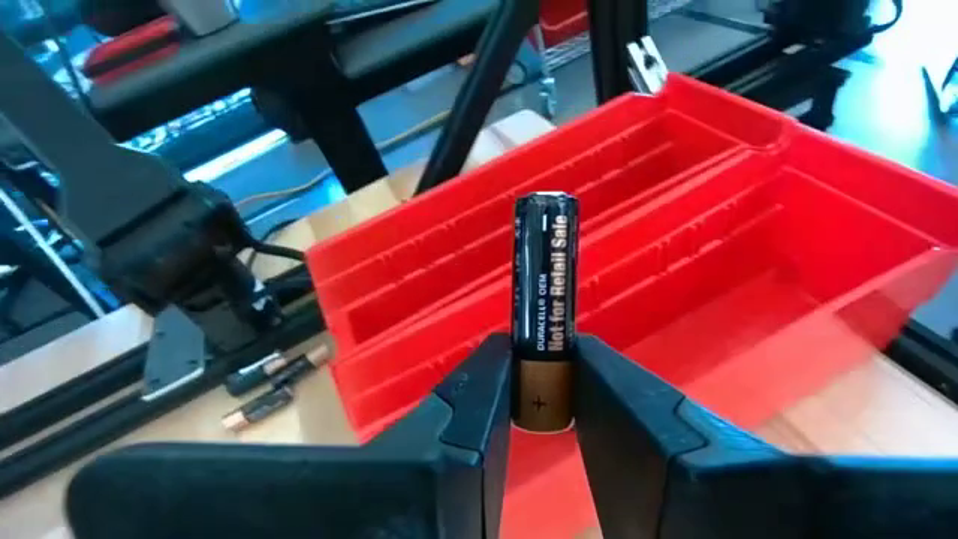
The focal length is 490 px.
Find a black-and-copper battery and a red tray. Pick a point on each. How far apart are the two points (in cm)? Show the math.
Black-and-copper battery: at (547, 210), depth ~ 9.6 cm
Red tray: at (770, 240), depth ~ 30.5 cm
Gap in the image plane ~ 16.9 cm
Depth gap = 30.5 - 9.6 = 20.9 cm
Distance = sqrt(gap in the image plane**2 + depth gap**2) = sqrt(16.9**2 + 20.9**2) = 26.9 cm
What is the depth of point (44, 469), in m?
0.37
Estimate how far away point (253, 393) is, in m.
0.37
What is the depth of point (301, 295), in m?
0.42
